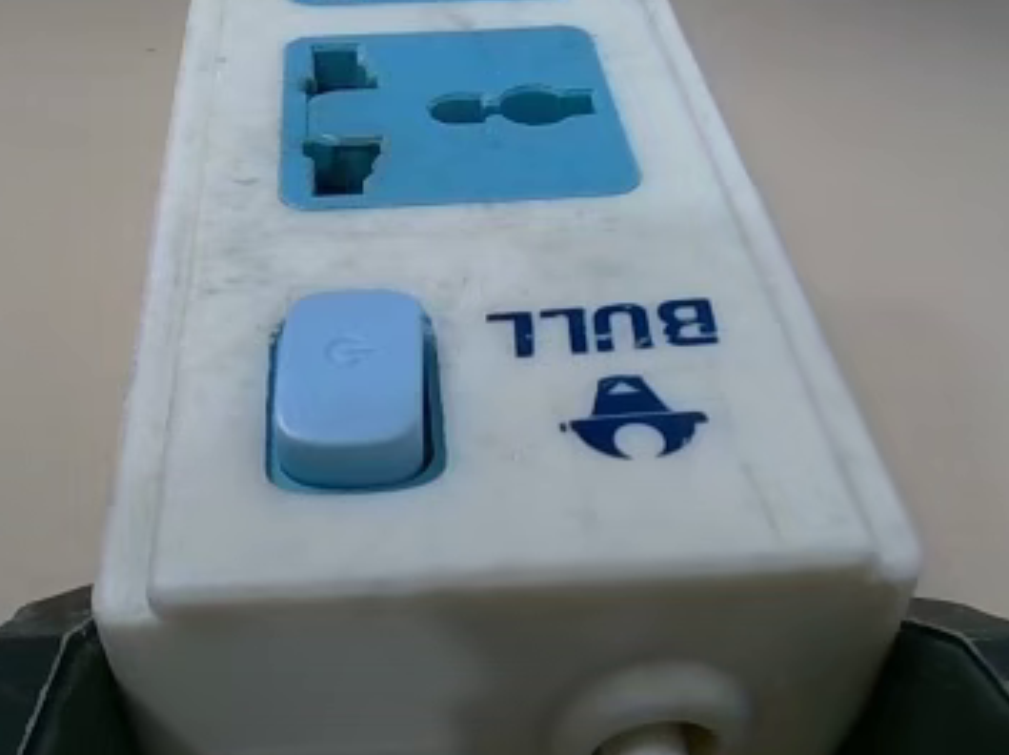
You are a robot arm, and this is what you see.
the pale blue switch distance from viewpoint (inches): 3.0
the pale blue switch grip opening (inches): 0.4
